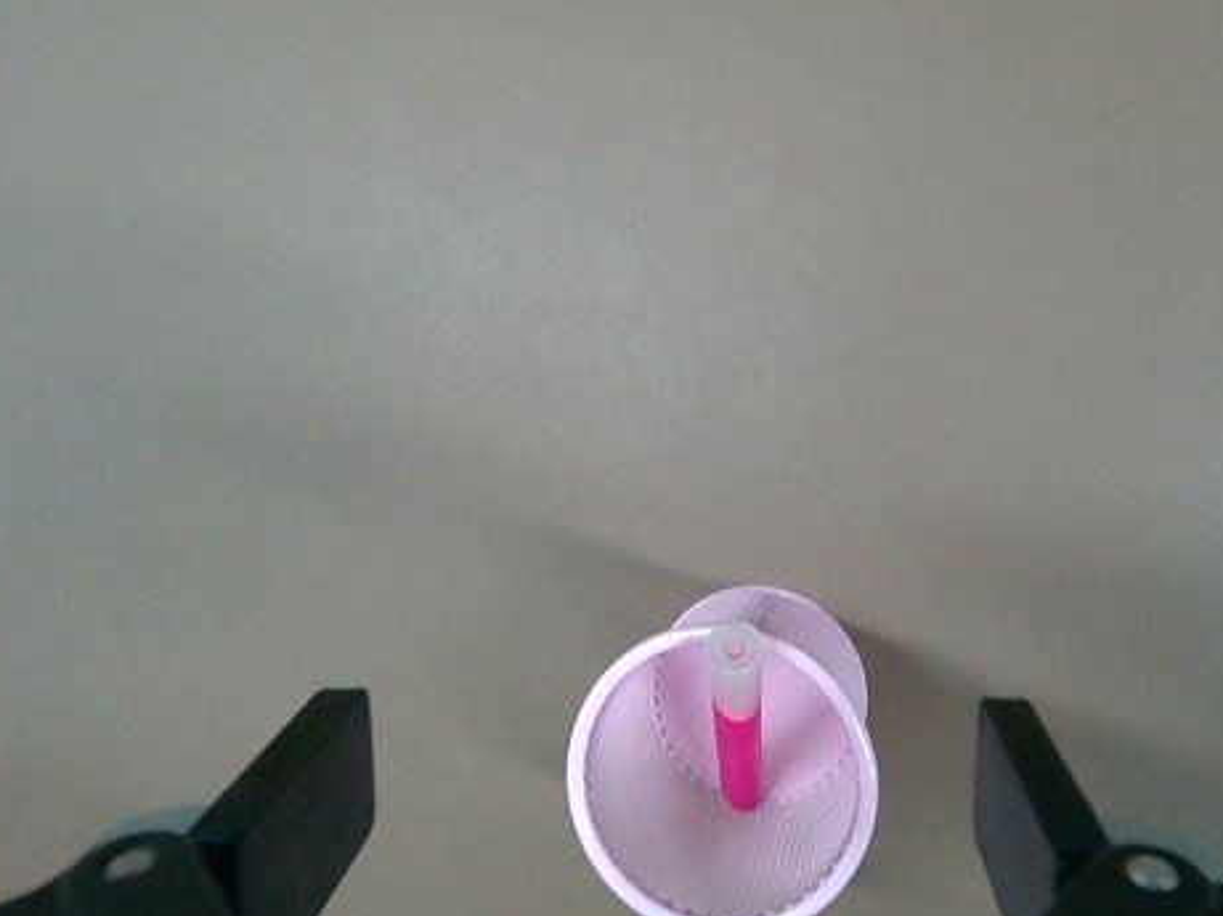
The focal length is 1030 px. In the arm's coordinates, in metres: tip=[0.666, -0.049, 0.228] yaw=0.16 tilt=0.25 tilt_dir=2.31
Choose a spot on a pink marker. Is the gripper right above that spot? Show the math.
Pink marker: at (736, 646)
Going straight down, the gripper lands at: (769, 641)
Gap right in the image ≈ -0.008 m
Gap up in the image ≈ 0.000 m
Image right, in the arm's axes = (cos(yaw), sin(yaw)) = (cos(0.16), sin(0.16)) = (0.987, 0.159)
Image up, in the arm's axes = (-sin(yaw), cos(yaw)) = (-0.159, 0.987)
Move = gap right × image right + gap up × image up = -0.008 × (0.987, 0.159) + 0.000 × (-0.159, 0.987) = (-0.008, -0.001) m
Target = tip + move = (0.666, -0.049) + (-0.008, -0.001) = (0.658, -0.050) m
Length of the move = √((-0.008)² + (-0.001)²) = 0.008 m
Lined up (within 0.02 m)? 0.008 < 0.02, so yes
